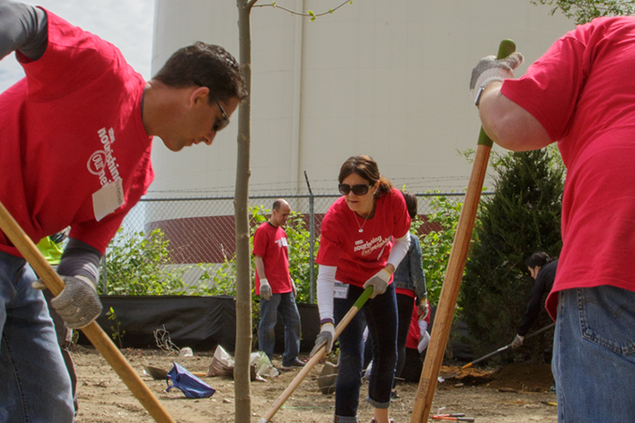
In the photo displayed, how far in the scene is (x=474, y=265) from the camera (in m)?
8.25

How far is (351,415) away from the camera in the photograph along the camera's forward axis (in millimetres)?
4214

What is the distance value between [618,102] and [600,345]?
528 millimetres

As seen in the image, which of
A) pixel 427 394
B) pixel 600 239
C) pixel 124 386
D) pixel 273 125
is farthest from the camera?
pixel 273 125

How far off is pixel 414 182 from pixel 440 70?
230cm

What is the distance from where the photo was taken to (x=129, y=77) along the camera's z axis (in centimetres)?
233

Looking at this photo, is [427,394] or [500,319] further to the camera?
[500,319]

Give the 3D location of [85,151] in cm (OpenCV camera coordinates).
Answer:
(-62, -16, 219)

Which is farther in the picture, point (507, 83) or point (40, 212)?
point (40, 212)

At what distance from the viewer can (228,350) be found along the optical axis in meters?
10.4

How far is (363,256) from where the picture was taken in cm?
439

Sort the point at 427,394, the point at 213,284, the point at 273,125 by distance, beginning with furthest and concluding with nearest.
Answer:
the point at 273,125 → the point at 213,284 → the point at 427,394

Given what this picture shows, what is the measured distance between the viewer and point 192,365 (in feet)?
30.1

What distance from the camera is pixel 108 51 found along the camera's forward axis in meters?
2.26

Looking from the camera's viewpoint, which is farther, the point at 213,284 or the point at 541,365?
the point at 213,284

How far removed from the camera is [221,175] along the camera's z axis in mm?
16369

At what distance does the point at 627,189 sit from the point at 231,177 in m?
15.1

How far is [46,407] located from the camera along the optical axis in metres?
2.35

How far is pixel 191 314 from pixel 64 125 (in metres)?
8.34

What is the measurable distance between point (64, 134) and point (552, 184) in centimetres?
667

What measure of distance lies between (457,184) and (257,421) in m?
9.41

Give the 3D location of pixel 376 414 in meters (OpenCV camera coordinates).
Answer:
(0.34, 1.17, 4.48)

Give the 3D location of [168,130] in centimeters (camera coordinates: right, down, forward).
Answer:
(-44, -24, 237)
